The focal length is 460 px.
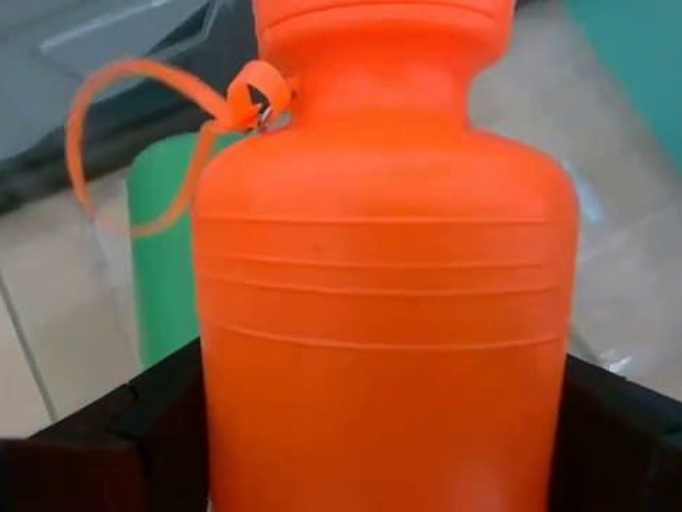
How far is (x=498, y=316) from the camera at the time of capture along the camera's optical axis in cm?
6.4

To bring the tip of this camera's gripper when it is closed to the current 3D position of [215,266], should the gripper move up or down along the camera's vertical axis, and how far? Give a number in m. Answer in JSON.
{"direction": "up", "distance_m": 0.019}

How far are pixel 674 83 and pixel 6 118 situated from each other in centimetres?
39.1

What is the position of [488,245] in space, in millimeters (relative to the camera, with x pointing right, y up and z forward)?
(19, 1, 62)

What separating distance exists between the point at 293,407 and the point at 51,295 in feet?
0.743

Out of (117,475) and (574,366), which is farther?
(574,366)

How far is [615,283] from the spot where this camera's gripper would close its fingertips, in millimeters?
225

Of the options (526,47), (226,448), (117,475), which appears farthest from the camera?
(526,47)

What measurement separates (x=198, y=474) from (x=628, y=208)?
0.295m

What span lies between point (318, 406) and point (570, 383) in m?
0.042

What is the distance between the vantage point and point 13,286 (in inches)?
9.35

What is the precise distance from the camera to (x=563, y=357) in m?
0.074

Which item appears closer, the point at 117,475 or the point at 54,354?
the point at 117,475

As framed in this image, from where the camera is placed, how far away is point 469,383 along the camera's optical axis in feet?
0.211

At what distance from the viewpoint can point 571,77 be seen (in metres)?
0.303

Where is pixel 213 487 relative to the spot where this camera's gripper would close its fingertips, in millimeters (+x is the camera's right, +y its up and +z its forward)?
(-27, -20, -32)

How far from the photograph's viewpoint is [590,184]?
287 mm

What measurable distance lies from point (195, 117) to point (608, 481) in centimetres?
25.8

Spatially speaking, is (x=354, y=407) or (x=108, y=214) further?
(x=108, y=214)

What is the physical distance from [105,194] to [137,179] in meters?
0.082

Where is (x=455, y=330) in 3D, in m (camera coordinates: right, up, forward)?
(0.015, -0.010, 0.063)

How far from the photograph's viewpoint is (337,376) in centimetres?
6.3

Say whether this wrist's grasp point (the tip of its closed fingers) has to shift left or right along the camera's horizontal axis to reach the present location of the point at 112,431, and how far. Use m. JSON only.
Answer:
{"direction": "left", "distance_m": 0.035}

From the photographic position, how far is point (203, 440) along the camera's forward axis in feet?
0.255

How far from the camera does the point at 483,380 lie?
0.212 feet

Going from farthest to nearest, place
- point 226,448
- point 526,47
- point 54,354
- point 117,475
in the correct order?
1. point 526,47
2. point 54,354
3. point 226,448
4. point 117,475

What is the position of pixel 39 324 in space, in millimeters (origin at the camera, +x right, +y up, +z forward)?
(-160, -36, 233)
